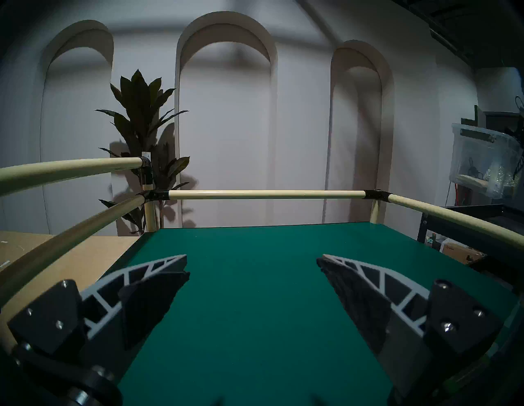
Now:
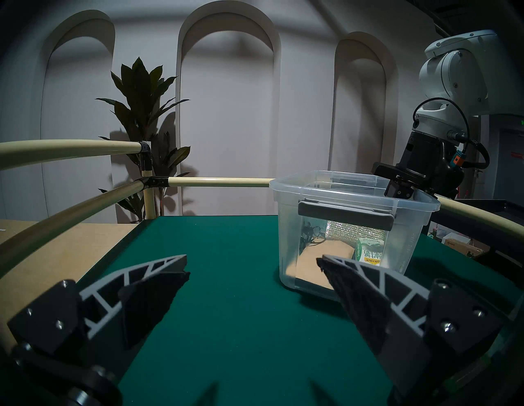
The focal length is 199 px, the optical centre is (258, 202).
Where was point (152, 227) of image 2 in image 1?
[153, 240]
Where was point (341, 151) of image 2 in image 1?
[339, 158]
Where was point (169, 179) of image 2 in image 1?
[170, 193]
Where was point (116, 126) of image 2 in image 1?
[116, 138]
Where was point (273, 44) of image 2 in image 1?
[270, 55]
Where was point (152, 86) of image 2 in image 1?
[151, 97]
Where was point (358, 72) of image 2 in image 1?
[354, 80]
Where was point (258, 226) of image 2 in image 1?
[257, 237]
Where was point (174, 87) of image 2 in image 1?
[173, 98]
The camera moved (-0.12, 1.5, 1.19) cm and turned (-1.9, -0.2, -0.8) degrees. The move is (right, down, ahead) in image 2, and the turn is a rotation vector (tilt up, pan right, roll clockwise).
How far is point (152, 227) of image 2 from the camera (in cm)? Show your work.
In image 1: (153, 240)
Lens distortion: small
With the camera's turn undone = (153, 240) rotated by (1.9, 0.2, 0.8) degrees = (154, 232)
Disparity in y = 232 - 227 = 5 px, too small to triangulate
Estimated depth ≈ 50.8 cm
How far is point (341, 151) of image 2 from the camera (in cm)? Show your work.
In image 1: (339, 158)
Lens distortion: small
With the camera's turn undone = (339, 158) rotated by (1.9, 0.2, 0.8) degrees = (341, 152)
Disparity in y = 152 - 151 = 1 px, too small to triangulate
Estimated depth ≈ 210.4 cm
